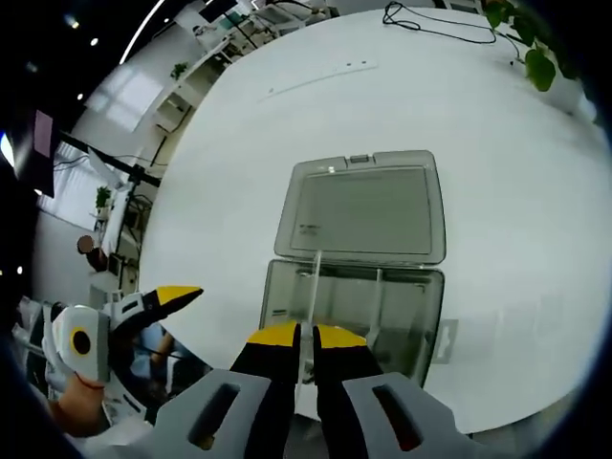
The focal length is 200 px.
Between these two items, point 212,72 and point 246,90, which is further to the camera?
point 212,72

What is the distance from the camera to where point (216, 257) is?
1.011 feet

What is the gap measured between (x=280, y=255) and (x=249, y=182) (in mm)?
175

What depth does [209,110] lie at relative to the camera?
56.8cm

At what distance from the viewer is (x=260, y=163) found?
1.054ft

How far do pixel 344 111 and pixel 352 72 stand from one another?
0.131m

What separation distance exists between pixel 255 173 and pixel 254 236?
0.368ft

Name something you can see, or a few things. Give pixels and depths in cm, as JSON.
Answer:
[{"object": "divider", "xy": [315, 284], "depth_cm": 21.1}]

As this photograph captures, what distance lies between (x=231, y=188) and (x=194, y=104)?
3880mm

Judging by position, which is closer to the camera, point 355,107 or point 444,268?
point 444,268

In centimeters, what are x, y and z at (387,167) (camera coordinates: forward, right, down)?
(19.3, 8.5, -7.0)

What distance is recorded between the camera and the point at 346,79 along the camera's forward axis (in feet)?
0.962

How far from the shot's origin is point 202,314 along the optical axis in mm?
294

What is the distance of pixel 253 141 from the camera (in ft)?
1.159

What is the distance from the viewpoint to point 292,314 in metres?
0.219

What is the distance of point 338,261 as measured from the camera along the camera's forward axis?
17.7cm

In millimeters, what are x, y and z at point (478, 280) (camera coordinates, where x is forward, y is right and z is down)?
(139, 165, 44)

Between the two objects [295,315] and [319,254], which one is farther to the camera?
[295,315]
